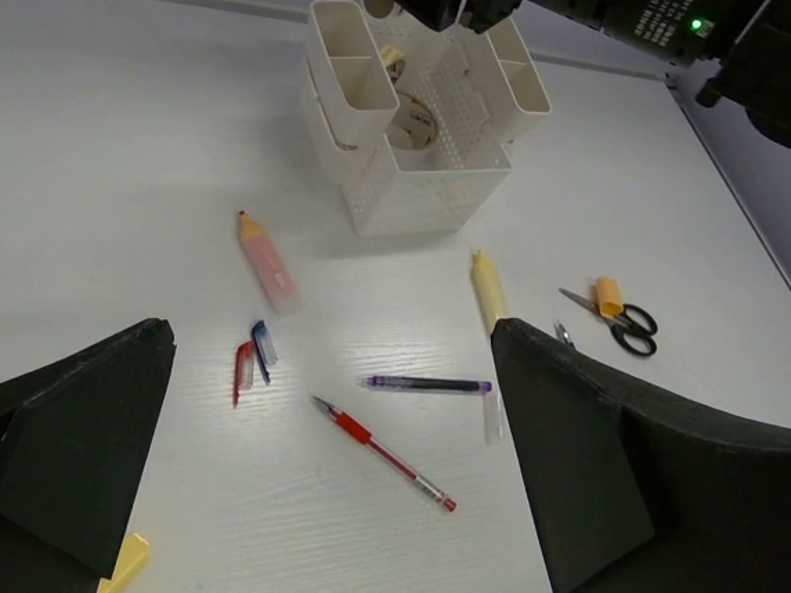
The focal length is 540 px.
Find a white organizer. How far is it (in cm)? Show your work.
Location: (484, 96)
Edge pixels: (305, 112), (518, 137)
Size in pixels = sqrt((518 - 305)^2 + (137 - 112)^2) = 214 px
True size: about 19.6 cm
Depth = focal length * true size / size in pixels = 540 * 19.6 / 214 = 49.5 cm
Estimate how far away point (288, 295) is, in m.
0.448
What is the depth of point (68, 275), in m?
0.404
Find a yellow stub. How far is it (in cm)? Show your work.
Location: (611, 303)
Edge pixels: (605, 276), (613, 317)
Size in pixels = sqrt((613 - 605)^2 + (317 - 276)^2) = 42 px
True size: about 4.5 cm
Depth = focal length * true size / size in pixels = 540 * 4.5 / 42 = 57.9 cm
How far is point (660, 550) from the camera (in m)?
0.071
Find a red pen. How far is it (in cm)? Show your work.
Location: (353, 427)
Edge pixels: (313, 397), (454, 508)
Size in pixels = sqrt((454 - 313)^2 + (508 - 397)^2) = 179 px
True size: about 13.6 cm
Depth = focal length * true size / size in pixels = 540 * 13.6 / 179 = 41.0 cm
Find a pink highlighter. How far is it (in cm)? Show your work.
Location: (263, 257)
Edge pixels: (240, 212), (292, 311)
Size in pixels = sqrt((292 - 240)^2 + (311 - 212)^2) = 112 px
True size: about 10.0 cm
Depth = focal length * true size / size in pixels = 540 * 10.0 / 112 = 48.2 cm
